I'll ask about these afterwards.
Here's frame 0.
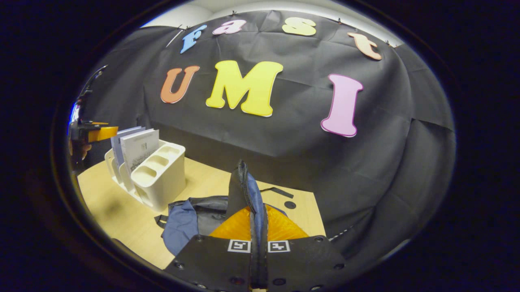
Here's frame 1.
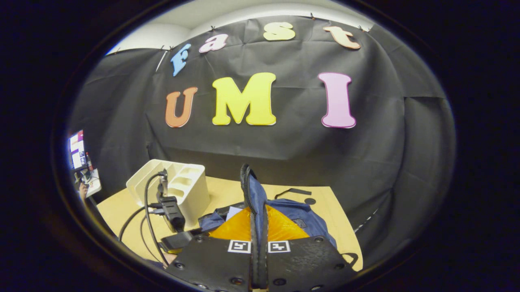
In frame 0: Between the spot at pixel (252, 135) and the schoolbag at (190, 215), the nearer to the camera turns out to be the schoolbag at (190, 215).
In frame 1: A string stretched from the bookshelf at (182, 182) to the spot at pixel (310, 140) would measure 57.0 cm.
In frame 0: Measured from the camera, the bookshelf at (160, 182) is 31.4 cm away.
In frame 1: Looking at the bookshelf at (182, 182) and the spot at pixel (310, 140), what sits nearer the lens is the bookshelf at (182, 182).
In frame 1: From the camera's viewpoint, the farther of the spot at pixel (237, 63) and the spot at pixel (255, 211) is the spot at pixel (237, 63).
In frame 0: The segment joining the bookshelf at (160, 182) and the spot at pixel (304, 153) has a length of 55.7 cm.
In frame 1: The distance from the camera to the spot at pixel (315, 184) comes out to 66.5 cm.
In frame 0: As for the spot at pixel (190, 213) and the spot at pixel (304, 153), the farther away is the spot at pixel (304, 153).
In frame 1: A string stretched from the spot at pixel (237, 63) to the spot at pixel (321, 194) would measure 93.0 cm.
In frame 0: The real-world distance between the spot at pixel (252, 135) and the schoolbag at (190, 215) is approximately 44.5 cm.
